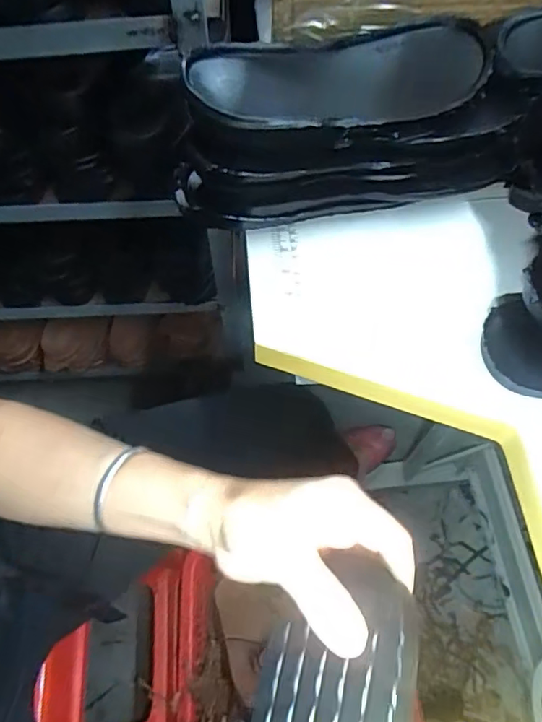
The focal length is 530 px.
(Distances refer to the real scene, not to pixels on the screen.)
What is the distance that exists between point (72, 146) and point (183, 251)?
23.1 centimetres

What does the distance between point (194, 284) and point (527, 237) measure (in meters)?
0.544

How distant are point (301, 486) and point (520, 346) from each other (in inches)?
10.16

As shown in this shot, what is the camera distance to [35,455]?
36.2cm

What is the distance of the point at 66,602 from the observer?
1.630 ft

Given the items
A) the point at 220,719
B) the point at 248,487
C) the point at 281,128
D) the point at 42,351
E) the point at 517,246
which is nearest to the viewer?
the point at 248,487

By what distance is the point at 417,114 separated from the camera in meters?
0.465

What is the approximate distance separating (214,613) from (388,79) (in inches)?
35.43

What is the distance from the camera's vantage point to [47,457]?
359 mm

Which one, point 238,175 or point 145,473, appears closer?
point 145,473

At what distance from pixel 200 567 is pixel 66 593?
1.731 ft

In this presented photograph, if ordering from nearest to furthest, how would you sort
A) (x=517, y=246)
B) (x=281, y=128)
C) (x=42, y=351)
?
(x=281, y=128) → (x=517, y=246) → (x=42, y=351)

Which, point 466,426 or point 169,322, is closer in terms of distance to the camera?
point 466,426

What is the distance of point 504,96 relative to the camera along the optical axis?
477mm

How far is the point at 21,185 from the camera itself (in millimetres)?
710

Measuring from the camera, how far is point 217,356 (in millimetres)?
1167

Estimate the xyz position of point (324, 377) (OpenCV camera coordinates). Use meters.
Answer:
(0.047, 0.014, 0.468)

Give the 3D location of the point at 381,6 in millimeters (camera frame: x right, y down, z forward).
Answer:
(108, -349, 526)

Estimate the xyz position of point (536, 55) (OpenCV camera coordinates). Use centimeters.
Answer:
(23.6, -27.2, 47.6)

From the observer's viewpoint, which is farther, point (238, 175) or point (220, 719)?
point (220, 719)

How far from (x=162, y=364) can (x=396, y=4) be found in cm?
82.6

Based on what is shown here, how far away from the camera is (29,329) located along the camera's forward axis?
1.063 meters

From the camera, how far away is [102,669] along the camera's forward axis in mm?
1054
